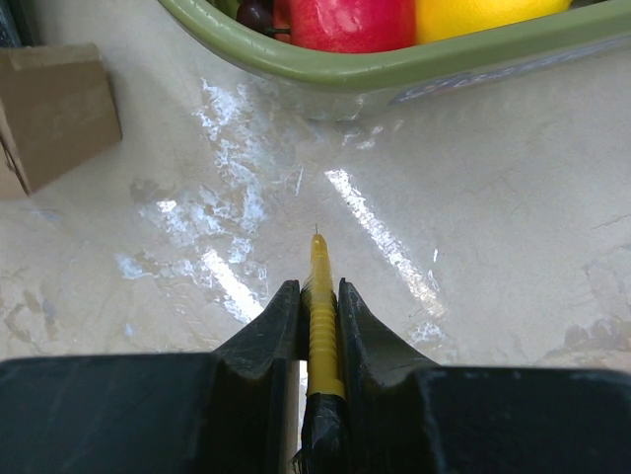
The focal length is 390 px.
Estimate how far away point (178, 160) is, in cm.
27.7
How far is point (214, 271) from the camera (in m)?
0.29
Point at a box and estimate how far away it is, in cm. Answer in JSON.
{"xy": [57, 113], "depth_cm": 20.9}
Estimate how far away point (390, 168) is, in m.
0.28
